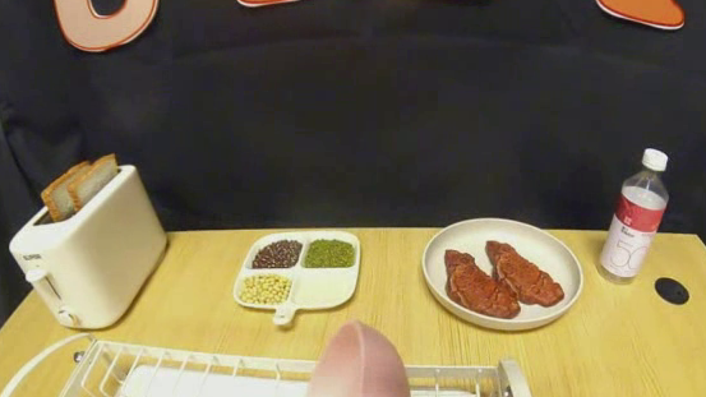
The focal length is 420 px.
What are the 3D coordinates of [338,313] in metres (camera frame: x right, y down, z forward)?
(-0.016, 0.146, 0.451)

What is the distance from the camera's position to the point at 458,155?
590 mm

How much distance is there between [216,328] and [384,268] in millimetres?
225

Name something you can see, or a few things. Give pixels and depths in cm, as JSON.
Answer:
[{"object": "table", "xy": [642, 367], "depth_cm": 32.6}, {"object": "bottle", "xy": [635, 217], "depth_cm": 41.2}]

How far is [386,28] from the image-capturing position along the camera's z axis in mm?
513

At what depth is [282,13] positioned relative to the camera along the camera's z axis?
1.700ft

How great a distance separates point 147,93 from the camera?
1.989 ft

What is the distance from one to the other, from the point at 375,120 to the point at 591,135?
31.3 centimetres

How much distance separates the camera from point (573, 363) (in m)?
0.35

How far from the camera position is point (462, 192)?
62.0 cm

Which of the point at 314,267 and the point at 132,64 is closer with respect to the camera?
the point at 314,267

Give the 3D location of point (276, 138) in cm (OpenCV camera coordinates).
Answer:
(-11.4, -10.7, 62.1)

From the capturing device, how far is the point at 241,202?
69.0 centimetres

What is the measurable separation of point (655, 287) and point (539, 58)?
37.8 cm

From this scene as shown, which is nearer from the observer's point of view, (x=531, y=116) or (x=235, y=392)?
(x=235, y=392)

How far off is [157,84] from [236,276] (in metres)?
0.37

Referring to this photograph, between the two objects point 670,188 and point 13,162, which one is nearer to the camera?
point 670,188

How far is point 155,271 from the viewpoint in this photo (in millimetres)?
548
